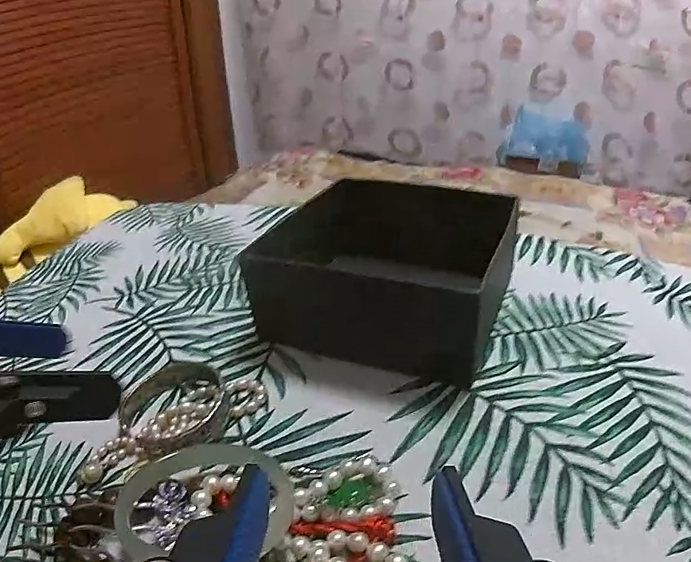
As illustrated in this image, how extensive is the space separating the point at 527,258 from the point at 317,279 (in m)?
0.185

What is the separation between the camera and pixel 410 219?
1.105ft

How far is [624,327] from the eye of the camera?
0.875 feet

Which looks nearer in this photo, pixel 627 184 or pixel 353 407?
pixel 353 407

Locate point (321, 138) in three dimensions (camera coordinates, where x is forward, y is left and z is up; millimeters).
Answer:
(2350, 119, 704)

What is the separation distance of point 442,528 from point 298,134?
7.992 feet

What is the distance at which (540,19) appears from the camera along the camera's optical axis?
172.0cm

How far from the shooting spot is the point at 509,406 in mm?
221

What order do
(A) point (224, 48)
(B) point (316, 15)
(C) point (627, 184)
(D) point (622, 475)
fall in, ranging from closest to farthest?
(D) point (622, 475) < (C) point (627, 184) < (B) point (316, 15) < (A) point (224, 48)

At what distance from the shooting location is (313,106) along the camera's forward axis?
227.9 centimetres

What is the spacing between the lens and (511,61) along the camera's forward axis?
6.094ft

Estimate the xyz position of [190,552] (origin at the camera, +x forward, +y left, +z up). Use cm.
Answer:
(7.7, 2.9, -4.9)

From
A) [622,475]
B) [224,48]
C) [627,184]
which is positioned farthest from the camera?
[224,48]

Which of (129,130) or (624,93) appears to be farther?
(624,93)

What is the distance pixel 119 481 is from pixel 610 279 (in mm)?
333

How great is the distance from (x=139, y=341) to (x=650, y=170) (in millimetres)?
2108

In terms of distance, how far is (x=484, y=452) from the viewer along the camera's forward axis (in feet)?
0.652

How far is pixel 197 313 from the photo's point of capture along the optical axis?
1.047 ft

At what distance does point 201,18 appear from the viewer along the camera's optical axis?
4.505 feet

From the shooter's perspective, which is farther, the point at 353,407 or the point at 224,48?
the point at 224,48

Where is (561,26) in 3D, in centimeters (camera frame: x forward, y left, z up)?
(170.0, -87.1, 109.1)

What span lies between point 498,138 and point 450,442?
2058mm

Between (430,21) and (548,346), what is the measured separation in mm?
2024
